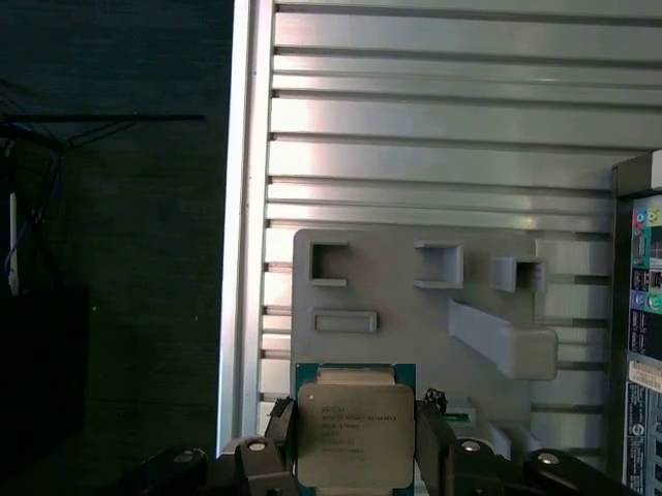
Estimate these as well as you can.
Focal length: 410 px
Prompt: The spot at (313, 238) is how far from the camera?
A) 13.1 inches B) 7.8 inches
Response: A

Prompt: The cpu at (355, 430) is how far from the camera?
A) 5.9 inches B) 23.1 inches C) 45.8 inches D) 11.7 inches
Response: A

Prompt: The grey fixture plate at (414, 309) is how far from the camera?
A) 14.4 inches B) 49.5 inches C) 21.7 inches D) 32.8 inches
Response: A

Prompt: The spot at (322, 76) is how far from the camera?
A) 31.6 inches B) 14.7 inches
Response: B

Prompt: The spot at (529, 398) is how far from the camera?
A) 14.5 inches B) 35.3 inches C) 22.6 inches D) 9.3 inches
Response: A

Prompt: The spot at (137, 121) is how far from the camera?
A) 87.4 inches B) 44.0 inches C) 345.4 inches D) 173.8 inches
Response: B

